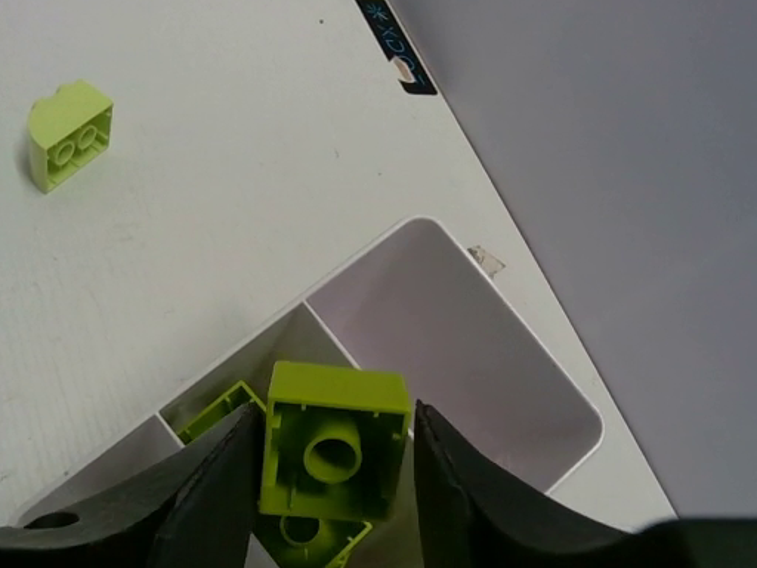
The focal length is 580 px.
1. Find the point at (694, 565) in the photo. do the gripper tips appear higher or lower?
higher
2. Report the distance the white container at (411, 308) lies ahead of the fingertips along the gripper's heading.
67mm
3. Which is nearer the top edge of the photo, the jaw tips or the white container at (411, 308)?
the white container at (411, 308)
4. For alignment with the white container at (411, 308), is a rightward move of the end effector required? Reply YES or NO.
YES
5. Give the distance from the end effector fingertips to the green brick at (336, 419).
10mm
